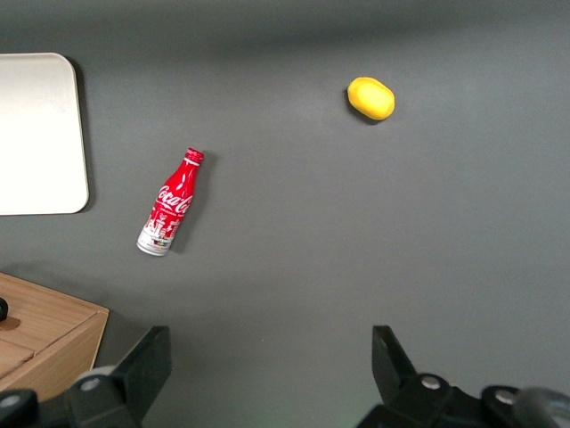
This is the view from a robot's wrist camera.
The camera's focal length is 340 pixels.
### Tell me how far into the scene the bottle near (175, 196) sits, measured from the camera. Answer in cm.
It's 55.1 centimeters away.

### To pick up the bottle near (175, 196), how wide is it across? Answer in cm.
About 5.2 centimeters across.

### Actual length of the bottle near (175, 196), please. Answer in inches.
7.4 inches.

